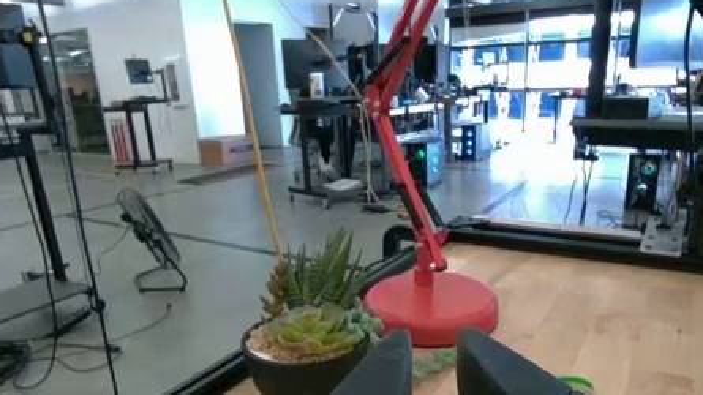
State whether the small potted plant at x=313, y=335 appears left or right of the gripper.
left

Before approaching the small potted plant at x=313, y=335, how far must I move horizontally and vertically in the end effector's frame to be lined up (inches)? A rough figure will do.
left 2 inches / down 5 inches

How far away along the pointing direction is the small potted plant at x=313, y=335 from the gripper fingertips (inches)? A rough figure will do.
approx. 9 inches

